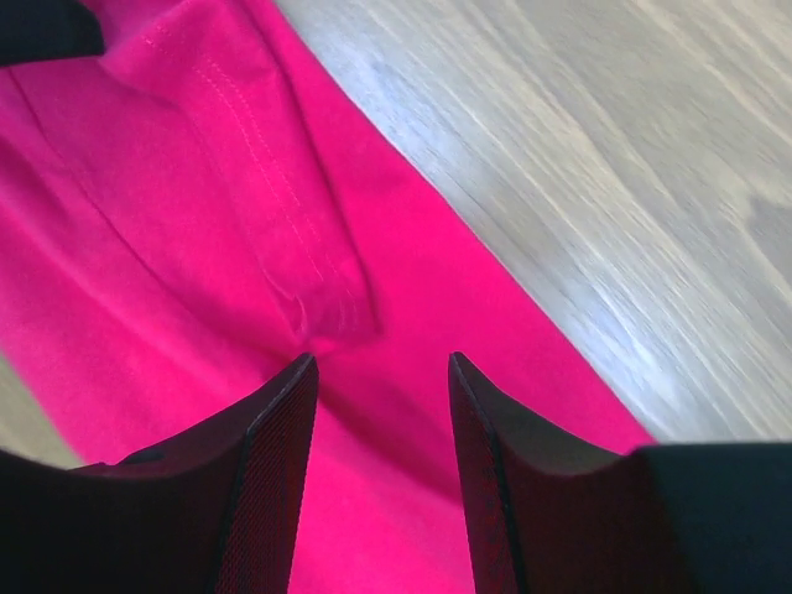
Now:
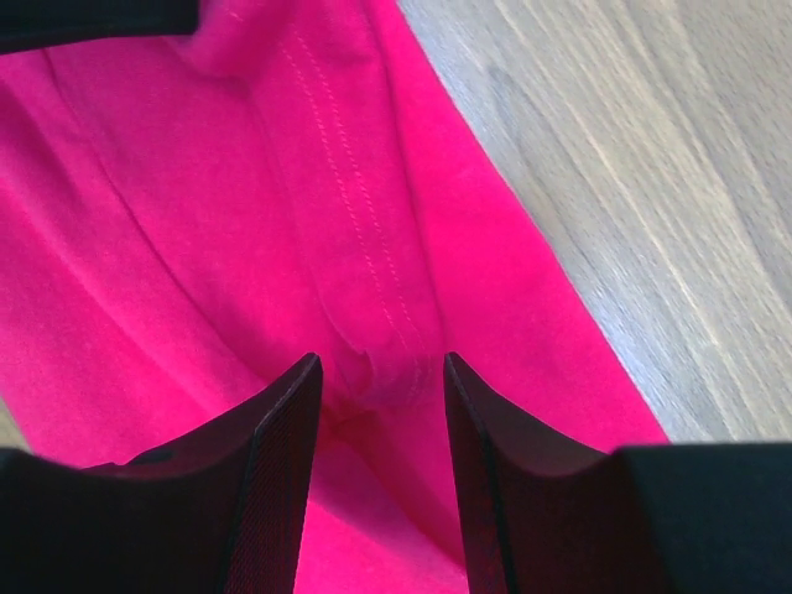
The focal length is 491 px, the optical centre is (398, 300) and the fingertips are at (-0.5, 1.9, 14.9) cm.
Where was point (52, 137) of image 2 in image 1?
[43, 173]
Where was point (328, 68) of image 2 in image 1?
[240, 83]
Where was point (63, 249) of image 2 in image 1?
[59, 257]
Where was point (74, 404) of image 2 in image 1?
[82, 382]
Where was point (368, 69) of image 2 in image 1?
[270, 79]
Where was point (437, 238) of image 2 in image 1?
[351, 203]
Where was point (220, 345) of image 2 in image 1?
[187, 314]
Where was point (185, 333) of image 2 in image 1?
[159, 308]
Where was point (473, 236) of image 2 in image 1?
[379, 198]
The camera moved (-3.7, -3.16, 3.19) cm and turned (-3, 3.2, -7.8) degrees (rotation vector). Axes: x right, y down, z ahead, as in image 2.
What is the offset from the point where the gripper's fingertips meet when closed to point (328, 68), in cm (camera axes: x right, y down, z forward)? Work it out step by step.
Same point in image 1: (240, 83)
Lens distortion: small
With the camera's turn undone = (240, 83) rotated by (3, -3.2, 7.8) degrees = (239, 25)
Shift in x = 239 - 328 = -89 px
Pixels from centre = 239 - 398 = -159 px
Depth = (focal length × move right - pixels from centre × move ahead) / shift = (491 × (-3.7) - (-159) × 3.19) / (-89) = (-1816.7 - (-507.21)) / (-89) = -1309.49 / (-89) = 14.7 cm
Right of the camera = (x - centre x) × depth / focal length = (328 - 398) × 14.7 / 491 = -2.1 cm
Down from the camera = (y - centre y) × depth / focal length = (68 - 300) × 14.7 / 491 = -6.9 cm
Offset = (right, down, depth) - fingertips = (-2.1, -6.9, 14.7) - (-0.5, 1.9, 14.9) = (-1.6, -8.8, -0.2) cm
Is that point where the fingertips would close? no
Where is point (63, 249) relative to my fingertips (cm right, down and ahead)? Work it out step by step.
Same point in image 1: (59, 257)
Lens distortion: small
With the camera's turn undone = (59, 257) rotated by (3, -3.2, 7.8) degrees = (25, 179)
Shift in y = 179 - 249 = -70 px
Pixels from centre = 179 - 300 = -121 px
Depth = (focal length × move down - pixels from centre × move ahead) / shift = (491 × (-3.16) - (-121) × 3.19) / (-70) = (-1551.56 - (-385.99)) / (-70) = -1165.57 / (-70) = 16.7 cm
Right of the camera ≈ -11.6 cm
Down from the camera ≈ -1.8 cm
Offset = (right, down, depth) - fingertips = (-11.6, -1.8, 16.7) - (-0.5, 1.9, 14.9) = (-11.1, -3.7, 1.8) cm
Is that point where the fingertips would close? no
